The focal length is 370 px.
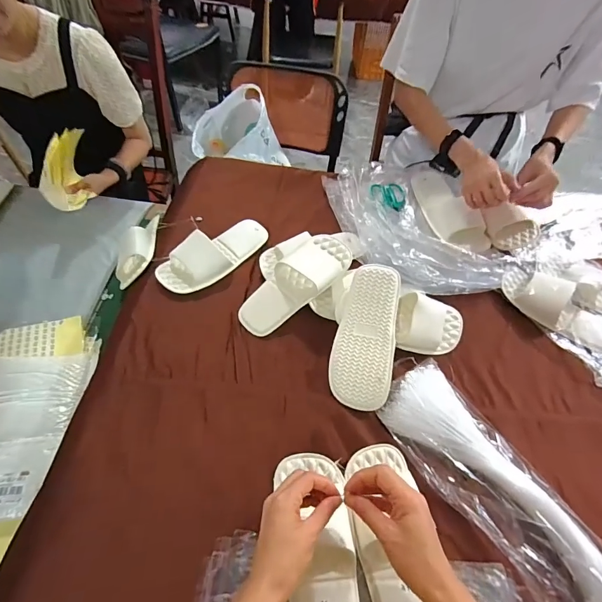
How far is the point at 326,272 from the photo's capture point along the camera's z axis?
658mm

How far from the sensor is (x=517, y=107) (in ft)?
2.863

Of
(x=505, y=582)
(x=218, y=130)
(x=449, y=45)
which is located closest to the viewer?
(x=505, y=582)

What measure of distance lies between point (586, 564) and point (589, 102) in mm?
872

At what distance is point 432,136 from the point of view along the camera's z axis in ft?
2.795

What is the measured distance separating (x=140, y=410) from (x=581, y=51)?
3.683ft

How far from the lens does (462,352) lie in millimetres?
668

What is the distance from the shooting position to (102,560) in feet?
1.579

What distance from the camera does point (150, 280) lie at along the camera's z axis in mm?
708

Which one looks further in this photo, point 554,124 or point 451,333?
point 554,124

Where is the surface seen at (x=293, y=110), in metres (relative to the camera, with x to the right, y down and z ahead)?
(-0.052, -1.368, 2.645)

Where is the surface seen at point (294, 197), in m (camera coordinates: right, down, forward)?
(-0.016, -0.249, 0.891)

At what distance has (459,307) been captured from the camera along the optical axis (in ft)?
2.340

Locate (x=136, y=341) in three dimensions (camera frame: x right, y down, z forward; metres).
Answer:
(-0.290, 0.072, 0.651)

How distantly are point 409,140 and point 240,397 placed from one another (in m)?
0.836

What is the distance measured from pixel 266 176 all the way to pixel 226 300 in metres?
0.406

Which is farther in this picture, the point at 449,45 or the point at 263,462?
the point at 449,45

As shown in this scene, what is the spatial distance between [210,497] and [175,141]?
7.158ft

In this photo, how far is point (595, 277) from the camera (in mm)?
735

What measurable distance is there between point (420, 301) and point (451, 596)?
0.402 meters

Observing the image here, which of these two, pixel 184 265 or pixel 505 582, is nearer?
pixel 505 582

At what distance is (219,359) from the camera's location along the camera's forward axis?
0.635 m

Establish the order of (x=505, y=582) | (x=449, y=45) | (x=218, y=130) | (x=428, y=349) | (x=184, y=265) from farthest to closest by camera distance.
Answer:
(x=218, y=130) > (x=449, y=45) > (x=184, y=265) > (x=428, y=349) > (x=505, y=582)
